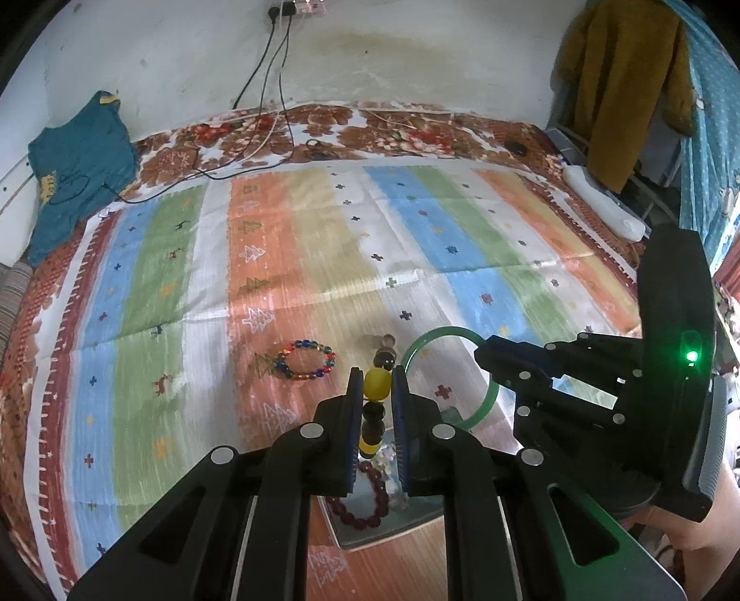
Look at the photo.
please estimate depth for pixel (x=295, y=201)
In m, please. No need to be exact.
0.53
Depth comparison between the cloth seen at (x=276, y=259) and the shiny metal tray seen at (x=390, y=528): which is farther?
cloth
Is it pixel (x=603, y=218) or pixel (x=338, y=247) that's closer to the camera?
pixel (x=338, y=247)
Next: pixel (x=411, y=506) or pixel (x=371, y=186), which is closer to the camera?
pixel (x=411, y=506)
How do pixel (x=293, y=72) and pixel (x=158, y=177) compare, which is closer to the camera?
pixel (x=158, y=177)
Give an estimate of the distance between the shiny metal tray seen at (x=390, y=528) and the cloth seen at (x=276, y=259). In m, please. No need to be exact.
0.39
